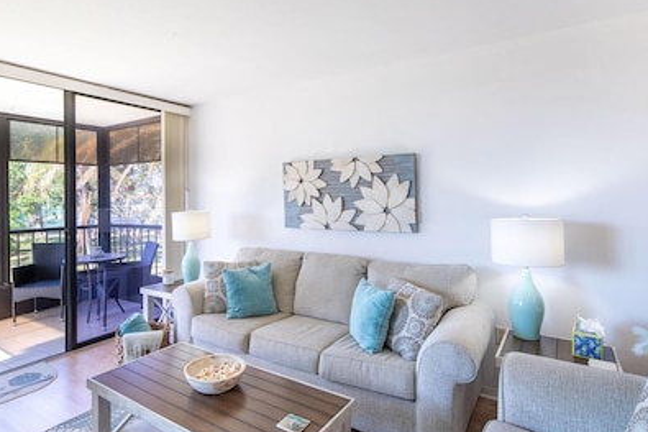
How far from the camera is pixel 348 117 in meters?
3.33

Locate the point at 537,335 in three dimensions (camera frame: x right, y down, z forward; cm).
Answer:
(119, 67, 247)

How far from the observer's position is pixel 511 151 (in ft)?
9.11

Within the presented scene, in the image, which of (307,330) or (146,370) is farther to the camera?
(307,330)

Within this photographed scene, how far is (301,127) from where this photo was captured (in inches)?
140

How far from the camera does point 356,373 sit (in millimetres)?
2275

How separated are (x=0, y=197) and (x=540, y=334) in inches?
196

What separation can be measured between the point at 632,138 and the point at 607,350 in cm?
120

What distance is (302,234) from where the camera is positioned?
141 inches

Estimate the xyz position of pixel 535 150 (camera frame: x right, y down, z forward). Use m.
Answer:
(1.33, -0.43, 2.71)

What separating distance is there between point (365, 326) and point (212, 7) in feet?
6.54

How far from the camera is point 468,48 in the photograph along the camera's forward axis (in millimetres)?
2844

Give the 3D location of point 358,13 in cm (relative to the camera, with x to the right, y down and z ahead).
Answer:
(18, -116, 224)

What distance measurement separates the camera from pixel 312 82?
347 centimetres

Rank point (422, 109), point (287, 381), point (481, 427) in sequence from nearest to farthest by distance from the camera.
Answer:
point (287, 381) < point (481, 427) < point (422, 109)

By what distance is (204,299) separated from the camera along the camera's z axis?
10.00ft

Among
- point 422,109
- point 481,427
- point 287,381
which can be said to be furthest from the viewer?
point 422,109

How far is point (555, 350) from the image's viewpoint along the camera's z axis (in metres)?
2.35

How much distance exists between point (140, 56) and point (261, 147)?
1.39 m

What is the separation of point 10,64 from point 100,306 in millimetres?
2344

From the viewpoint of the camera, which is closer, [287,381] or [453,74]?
[287,381]

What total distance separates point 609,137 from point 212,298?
2813 millimetres
